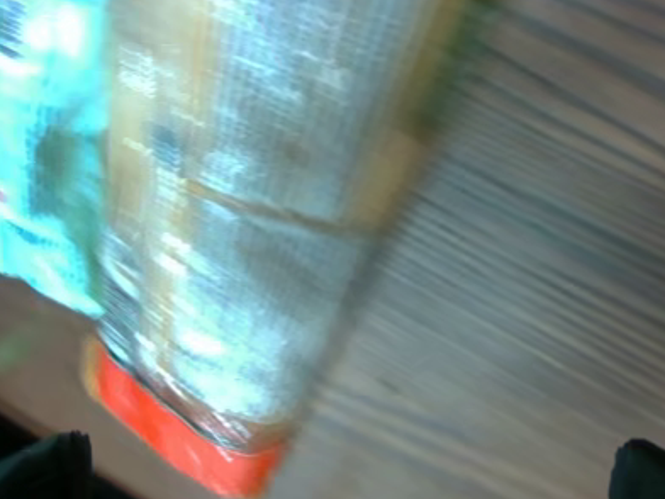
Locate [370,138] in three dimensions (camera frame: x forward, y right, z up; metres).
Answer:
(0.112, 0.008, 0.022)

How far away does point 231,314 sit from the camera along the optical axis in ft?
0.50

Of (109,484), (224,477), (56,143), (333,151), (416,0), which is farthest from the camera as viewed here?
(109,484)

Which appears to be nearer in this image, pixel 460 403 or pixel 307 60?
pixel 307 60

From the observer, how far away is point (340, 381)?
199 mm

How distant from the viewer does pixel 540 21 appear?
112 mm

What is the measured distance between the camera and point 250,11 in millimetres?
97

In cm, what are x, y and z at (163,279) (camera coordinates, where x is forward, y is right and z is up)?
(15.3, -4.6, -0.8)

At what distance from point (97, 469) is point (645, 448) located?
1.104ft

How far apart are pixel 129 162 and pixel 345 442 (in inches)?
5.42

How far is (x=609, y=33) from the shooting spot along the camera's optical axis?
10.8cm

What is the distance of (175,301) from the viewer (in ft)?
0.51

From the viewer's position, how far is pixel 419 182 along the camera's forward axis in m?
0.14

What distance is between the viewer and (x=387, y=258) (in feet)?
0.53

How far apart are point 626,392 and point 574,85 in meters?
0.09

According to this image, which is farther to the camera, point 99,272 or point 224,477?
point 224,477

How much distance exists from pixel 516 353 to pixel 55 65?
0.488 feet

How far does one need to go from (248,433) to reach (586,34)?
15.0 centimetres

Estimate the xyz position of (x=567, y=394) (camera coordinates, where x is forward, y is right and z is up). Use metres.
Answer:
(0.159, 0.070, -0.043)

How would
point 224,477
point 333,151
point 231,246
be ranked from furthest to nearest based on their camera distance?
point 224,477
point 231,246
point 333,151

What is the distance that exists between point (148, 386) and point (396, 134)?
0.414 ft

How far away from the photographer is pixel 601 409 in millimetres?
157

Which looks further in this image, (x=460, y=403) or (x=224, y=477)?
(x=224, y=477)
